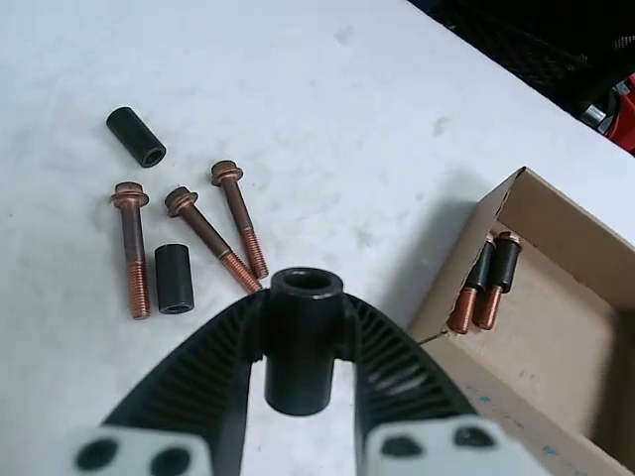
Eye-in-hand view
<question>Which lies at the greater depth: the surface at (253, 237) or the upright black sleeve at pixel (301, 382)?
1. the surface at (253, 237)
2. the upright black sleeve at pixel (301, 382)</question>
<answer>1.</answer>
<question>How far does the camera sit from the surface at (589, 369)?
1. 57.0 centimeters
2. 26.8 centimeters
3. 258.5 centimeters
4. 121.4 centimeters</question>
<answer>2.</answer>
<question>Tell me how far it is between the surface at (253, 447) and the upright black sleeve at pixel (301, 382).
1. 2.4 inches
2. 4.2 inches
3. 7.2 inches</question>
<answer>2.</answer>
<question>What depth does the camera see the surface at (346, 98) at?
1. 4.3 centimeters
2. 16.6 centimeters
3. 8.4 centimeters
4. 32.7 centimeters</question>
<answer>4.</answer>
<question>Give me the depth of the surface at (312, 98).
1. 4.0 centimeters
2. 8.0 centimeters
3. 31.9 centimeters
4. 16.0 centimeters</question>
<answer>3.</answer>
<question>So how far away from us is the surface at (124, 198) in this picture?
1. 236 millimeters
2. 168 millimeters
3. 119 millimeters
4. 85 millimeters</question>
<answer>1.</answer>
